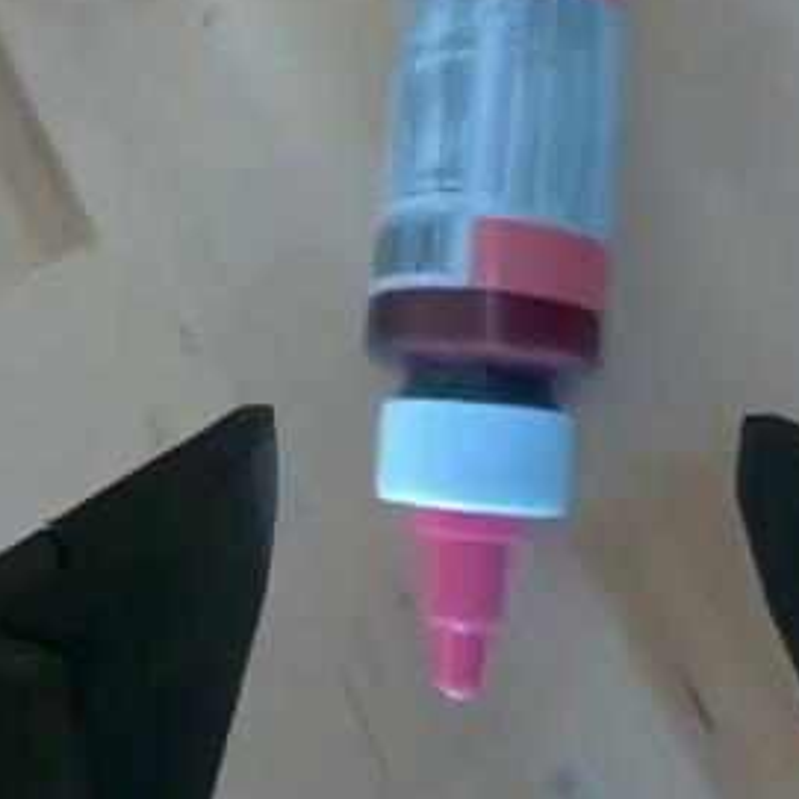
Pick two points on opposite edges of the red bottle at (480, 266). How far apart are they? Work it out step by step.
True size ≈ 3.2 cm
Opposite edges: (376, 256), (605, 280)
Size in pixels = sqrt((605 - 376)^2 + (280 - 256)^2) = 230 px
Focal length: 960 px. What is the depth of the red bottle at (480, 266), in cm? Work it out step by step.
Depth = focal length * true size / size in pixels = 960 * 3.2 / 230 = 13.4 cm
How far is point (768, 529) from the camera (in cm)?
9.9
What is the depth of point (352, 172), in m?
0.163
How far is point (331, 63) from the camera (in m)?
0.167
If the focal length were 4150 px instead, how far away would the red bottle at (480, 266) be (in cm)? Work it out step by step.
Depth = focal length * true size / size in pixels = 4150 * 3.2 / 230 = 57.7 cm
